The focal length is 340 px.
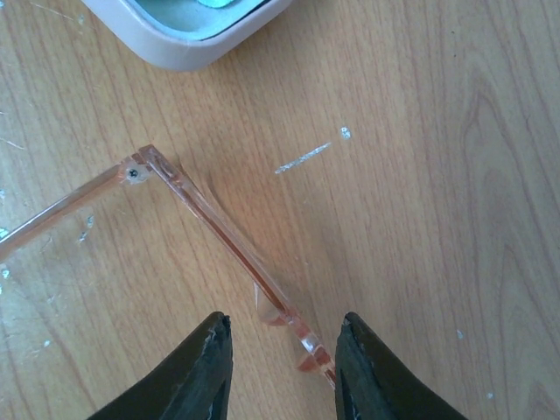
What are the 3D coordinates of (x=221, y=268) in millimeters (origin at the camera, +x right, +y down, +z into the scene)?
(-21, 22, 127)

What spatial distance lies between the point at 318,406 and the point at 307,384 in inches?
0.45

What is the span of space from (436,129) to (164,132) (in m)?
0.106

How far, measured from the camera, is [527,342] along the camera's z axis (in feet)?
0.516

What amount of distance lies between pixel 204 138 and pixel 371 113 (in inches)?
2.55

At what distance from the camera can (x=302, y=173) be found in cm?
13.0

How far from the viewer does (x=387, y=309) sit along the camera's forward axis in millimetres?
142

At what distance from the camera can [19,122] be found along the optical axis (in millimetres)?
110

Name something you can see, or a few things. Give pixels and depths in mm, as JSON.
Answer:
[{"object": "sunglasses", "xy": [219, 235], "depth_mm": 125}]

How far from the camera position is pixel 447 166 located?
0.465 feet

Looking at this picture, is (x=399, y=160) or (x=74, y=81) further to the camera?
(x=399, y=160)

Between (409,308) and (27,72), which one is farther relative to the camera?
(409,308)

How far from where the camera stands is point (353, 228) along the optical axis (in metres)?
0.136

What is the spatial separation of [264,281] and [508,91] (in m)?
0.130

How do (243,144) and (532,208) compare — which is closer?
(243,144)

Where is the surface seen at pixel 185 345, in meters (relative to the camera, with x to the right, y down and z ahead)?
(-0.020, 0.029, 0.072)

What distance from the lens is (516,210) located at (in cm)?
15.0

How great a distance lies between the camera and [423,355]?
0.482 feet
